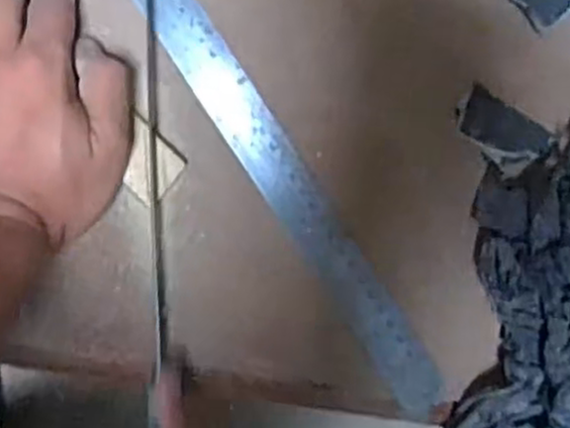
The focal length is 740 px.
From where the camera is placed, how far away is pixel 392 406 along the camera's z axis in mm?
426

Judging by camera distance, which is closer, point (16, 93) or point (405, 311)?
point (16, 93)

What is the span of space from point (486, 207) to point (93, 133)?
0.22 m

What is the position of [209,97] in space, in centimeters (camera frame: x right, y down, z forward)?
(-4.1, -6.3, 39.3)

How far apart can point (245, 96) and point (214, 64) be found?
0.95 inches

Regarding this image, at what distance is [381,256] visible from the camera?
0.42m

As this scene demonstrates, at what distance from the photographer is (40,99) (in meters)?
0.34

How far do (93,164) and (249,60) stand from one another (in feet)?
0.35

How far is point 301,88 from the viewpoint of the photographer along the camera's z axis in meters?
0.41

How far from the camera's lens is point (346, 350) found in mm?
425

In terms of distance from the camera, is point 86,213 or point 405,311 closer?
point 86,213

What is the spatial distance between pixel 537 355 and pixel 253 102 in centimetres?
20.4

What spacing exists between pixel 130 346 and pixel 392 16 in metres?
0.23

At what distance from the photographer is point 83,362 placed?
39.6 cm

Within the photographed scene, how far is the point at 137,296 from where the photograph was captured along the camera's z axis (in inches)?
15.51

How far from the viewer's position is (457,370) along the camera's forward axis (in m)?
0.43

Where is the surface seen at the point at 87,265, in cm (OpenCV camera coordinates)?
(-10.4, 2.6, 39.0)

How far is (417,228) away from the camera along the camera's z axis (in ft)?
1.39

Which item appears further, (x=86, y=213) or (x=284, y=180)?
(x=284, y=180)

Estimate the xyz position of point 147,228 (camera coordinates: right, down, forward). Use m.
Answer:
(-0.073, 0.007, 0.390)

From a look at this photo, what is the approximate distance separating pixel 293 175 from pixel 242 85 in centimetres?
5.7
